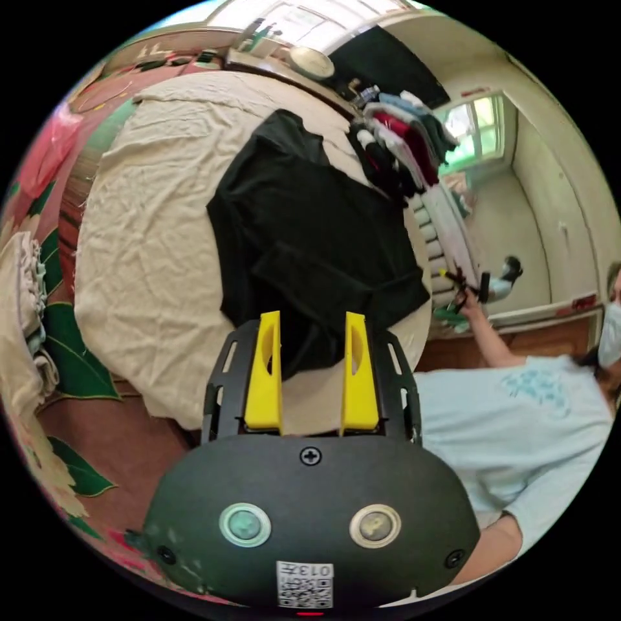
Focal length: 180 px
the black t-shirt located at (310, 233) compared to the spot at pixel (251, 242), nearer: The spot at pixel (251, 242).
